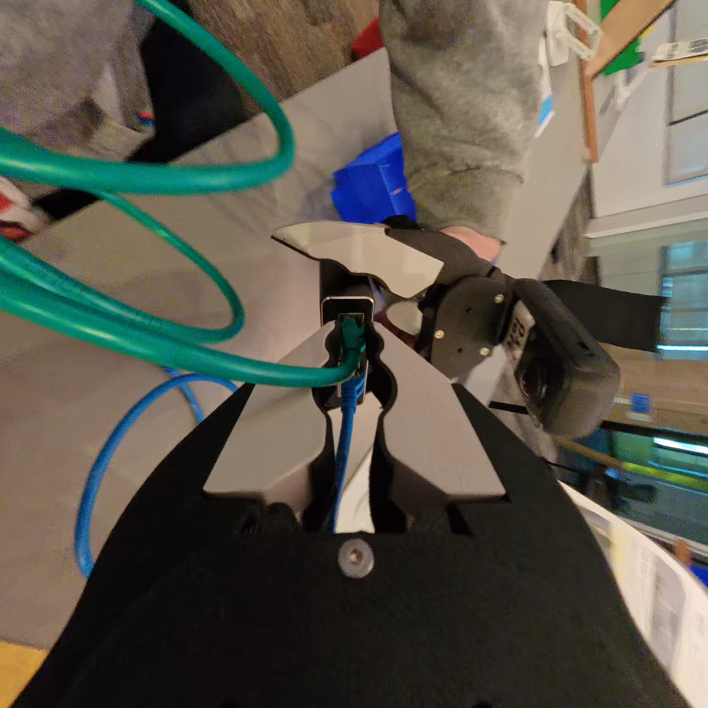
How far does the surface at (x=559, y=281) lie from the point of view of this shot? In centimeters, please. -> approximately 137.2 cm
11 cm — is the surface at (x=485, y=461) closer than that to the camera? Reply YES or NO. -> YES
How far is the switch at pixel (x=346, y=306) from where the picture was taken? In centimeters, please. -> approximately 15.3 cm
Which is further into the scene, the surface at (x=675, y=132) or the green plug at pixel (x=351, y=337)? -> the surface at (x=675, y=132)
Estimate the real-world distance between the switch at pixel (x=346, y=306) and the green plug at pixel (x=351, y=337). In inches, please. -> approximately 0.8 in
